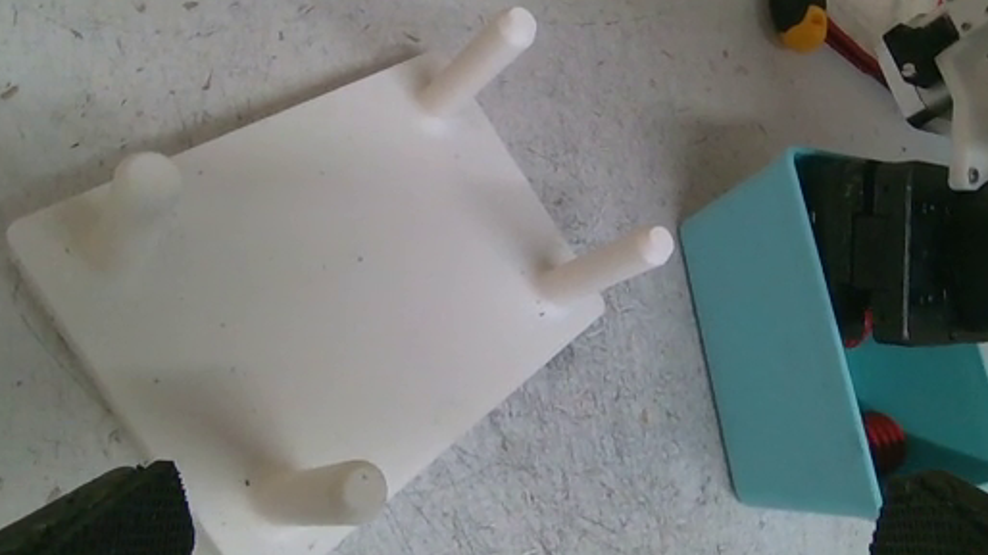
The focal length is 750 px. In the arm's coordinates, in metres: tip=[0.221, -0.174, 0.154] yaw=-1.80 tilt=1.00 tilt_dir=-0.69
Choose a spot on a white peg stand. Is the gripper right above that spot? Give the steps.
White peg stand: at (302, 298)
Spot straight below the gripper: (261, 544)
Gap right in the picture ≈ 0.002 m
Gap up in the picture ≈ 0.069 m
Picture right, in the arm's axes = (cos(yaw), sin(yaw)) = (cos(-1.80), sin(-1.80)) = (-0.227, -0.974)
Picture up, in the arm's axes = (-sin(yaw), cos(yaw)) = (0.974, -0.227)
Move = gap right * picture right + gap up * picture up = 0.002 * (-0.227, -0.974) + 0.069 * (0.974, -0.227) = (0.067, -0.018) m
Goal = tip + move = (0.221, -0.174) + (0.067, -0.018) = (0.288, -0.192) m
Length of the move = sqrt(0.067^2 + (-0.018)^2) = 0.069 m
Lined up (within 0.02 m)? 0.069 >= 0.02, so no
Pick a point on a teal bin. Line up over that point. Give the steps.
Teal bin: at (789, 388)
Spot straight below the gripper: (261, 544)
Gap right in the picture ≈ 0.186 m
Gap up in the picture ≈ 0.059 m
Picture right, in the arm's axes = (cos(yaw), sin(yaw)) = (cos(-1.80), sin(-1.80)) = (-0.227, -0.974)
Picture up, in the arm's axes = (-sin(yaw), cos(yaw)) = (0.974, -0.227)
Move = gap right * picture right + gap up * picture up = 0.186 * (-0.227, -0.974) + 0.059 * (0.974, -0.227) = (0.015, -0.195) m
Goal = tip + move = (0.221, -0.174) + (0.015, -0.195) = (0.236, -0.369) m
Length of the move = sqrt(0.015^2 + (-0.195)^2) = 0.196 m
Lined up to begin with (within 0.02 m)? 0.196 >= 0.02, so no
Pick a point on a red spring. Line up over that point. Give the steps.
Red spring: at (889, 442)
Spot straight below the gripper: (261, 544)
Gap right in the picture ≈ 0.270 m
Gap up in the picture ≈ 0.047 m
Picture right, in the arm's axes = (cos(yaw), sin(yaw)) = (cos(-1.80), sin(-1.80)) = (-0.227, -0.974)
Picture up, in the arm's axes = (-sin(yaw), cos(yaw)) = (0.974, -0.227)
Move = gap right * picture right + gap up * picture up = 0.270 * (-0.227, -0.974) + 0.047 * (0.974, -0.227) = (-0.016, -0.274) m
Goal = tip + move = (0.221, -0.174) + (-0.016, -0.274) = (0.205, -0.448) m
Length of the move = sqrt((-0.016)^2 + (-0.274)^2) = 0.274 m
Lined up to begin with (within 0.02 m)? 0.274 >= 0.02, so no
